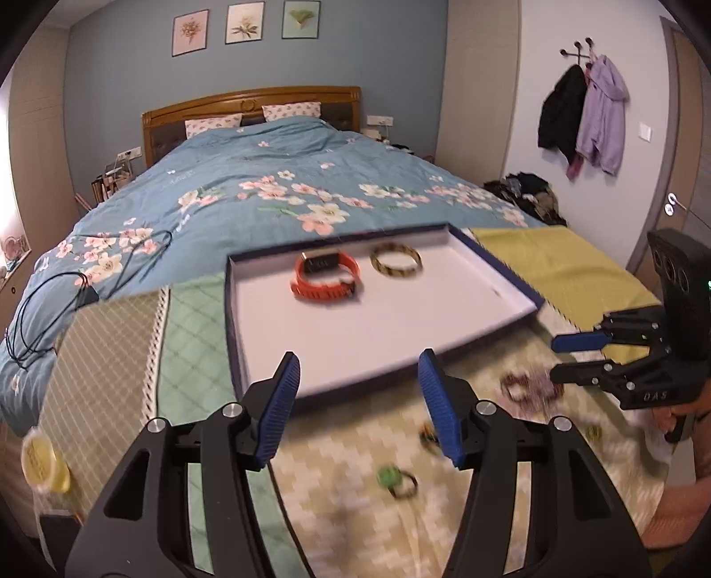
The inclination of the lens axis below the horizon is 39°.
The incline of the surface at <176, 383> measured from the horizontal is 0°.
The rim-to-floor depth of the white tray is 2.4 cm.
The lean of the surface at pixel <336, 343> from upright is 89°.
